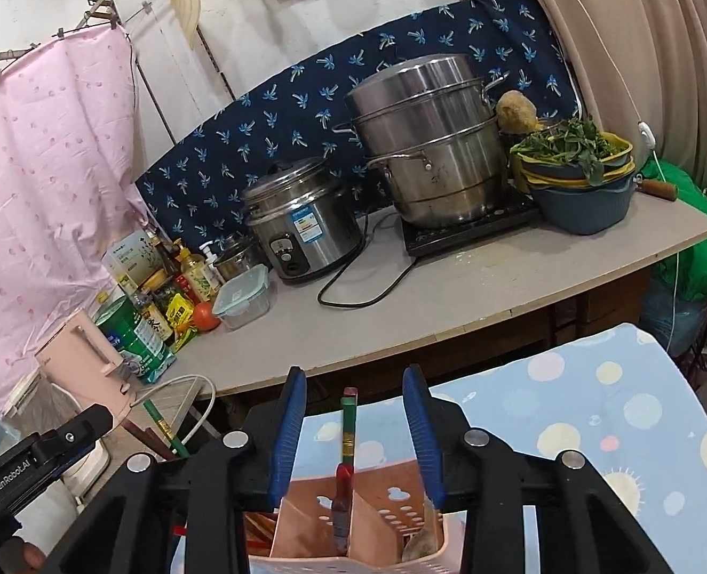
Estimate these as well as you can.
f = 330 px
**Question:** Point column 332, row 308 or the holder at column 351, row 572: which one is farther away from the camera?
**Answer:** Point column 332, row 308 sits farther back.

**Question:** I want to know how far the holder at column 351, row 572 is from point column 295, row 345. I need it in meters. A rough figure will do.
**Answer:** Roughly 0.44 metres in a straight line.

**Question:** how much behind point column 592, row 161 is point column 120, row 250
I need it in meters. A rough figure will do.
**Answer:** It's 0.51 metres deeper.

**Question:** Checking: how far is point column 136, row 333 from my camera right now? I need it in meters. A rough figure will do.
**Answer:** 0.66 metres.

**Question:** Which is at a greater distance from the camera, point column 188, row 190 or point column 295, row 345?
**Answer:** Probably point column 188, row 190.

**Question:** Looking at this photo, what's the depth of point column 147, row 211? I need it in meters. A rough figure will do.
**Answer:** Close to 1.02 metres.

